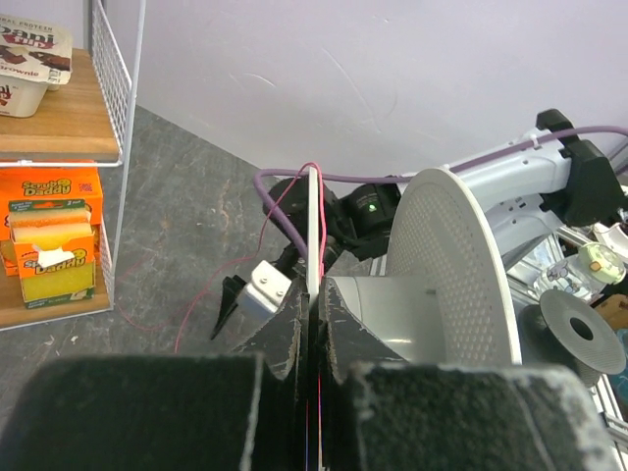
The distance from the camera to the point at (246, 124) is 84 cm.
From where the picture was taken, the point at (231, 95) is about 81 cm away.
Along the camera's viewing axis, the point at (519, 148) is 42 cm out.
Measured point to point, the point at (28, 366) and the point at (231, 95) are 60 cm apart.
The estimated depth of the point at (28, 366) from the camera is 43 cm.
The depth at the point at (291, 345) is 8 cm.
